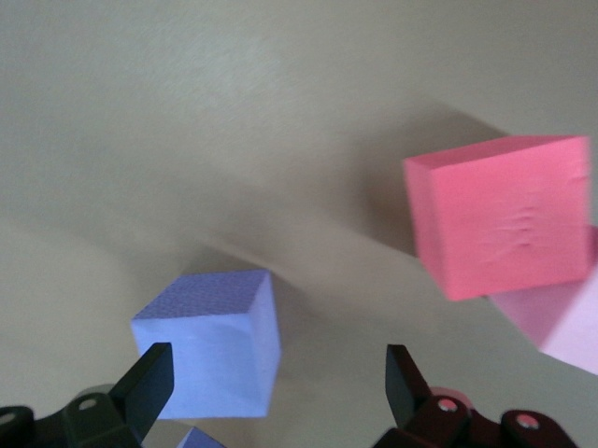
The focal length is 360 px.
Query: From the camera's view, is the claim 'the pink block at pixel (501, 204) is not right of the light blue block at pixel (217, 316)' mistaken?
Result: yes
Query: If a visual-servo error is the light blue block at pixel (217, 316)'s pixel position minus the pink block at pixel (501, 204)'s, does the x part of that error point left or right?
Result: left
